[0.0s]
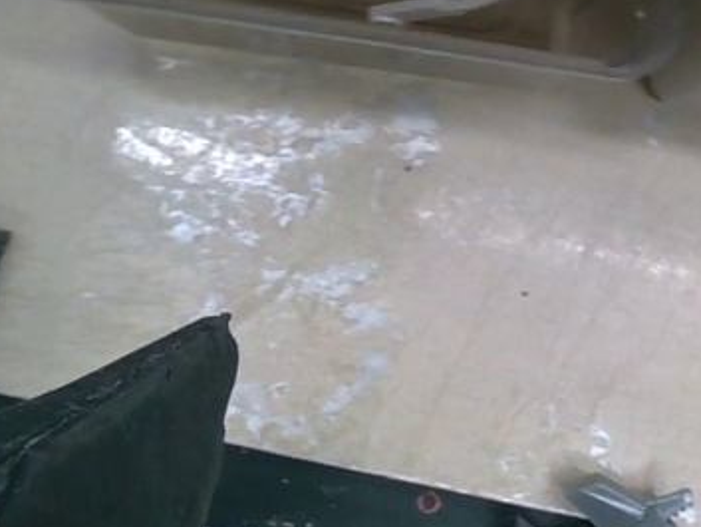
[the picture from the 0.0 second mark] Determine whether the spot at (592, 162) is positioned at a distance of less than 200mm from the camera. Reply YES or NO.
NO
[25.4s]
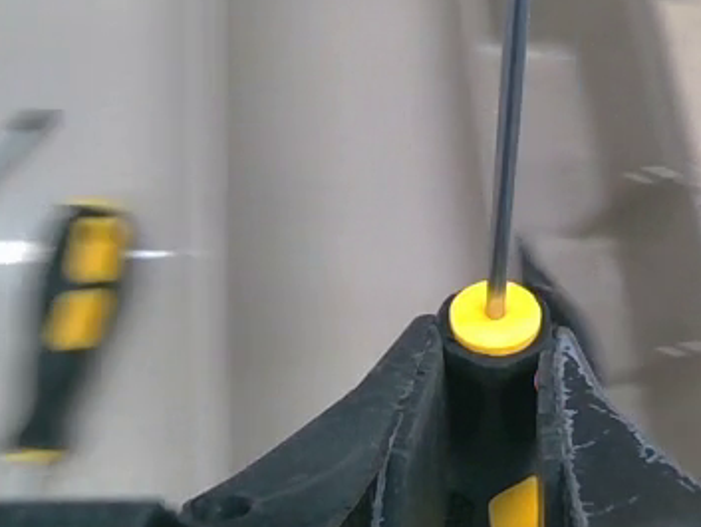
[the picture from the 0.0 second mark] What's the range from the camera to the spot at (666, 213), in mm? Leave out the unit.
372
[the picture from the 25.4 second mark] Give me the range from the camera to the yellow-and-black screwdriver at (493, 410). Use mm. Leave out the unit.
127
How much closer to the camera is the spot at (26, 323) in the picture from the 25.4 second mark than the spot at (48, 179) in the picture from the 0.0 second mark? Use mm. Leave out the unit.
50
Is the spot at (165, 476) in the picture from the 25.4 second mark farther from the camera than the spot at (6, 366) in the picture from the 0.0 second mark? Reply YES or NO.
NO
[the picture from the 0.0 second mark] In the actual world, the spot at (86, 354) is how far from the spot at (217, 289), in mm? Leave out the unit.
55
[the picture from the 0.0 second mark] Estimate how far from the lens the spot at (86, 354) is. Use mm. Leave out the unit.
368
